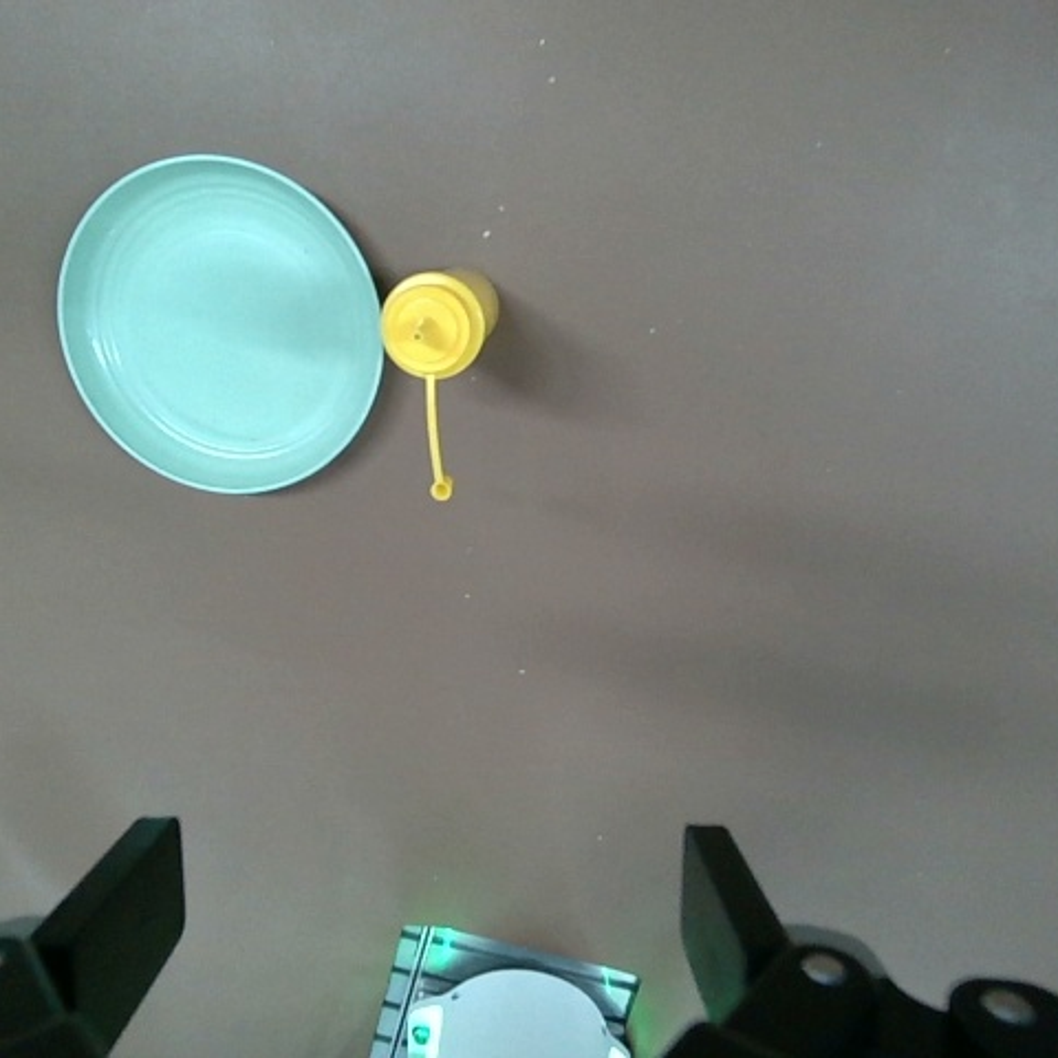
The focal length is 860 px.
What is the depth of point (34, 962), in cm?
10.9
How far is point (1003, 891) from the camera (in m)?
0.630
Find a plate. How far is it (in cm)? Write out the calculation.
Position in the image: (214, 298)
Endpoints: (96, 200), (343, 446)
Apparent size = sqrt((343 - 96)**2 + (446 - 200)**2) = 349 px
True size ~ 19.9 cm
Depth = focal length * true size / apparent size = 860 * 19.9 / 349 = 49.0 cm
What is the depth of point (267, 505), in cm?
57.2
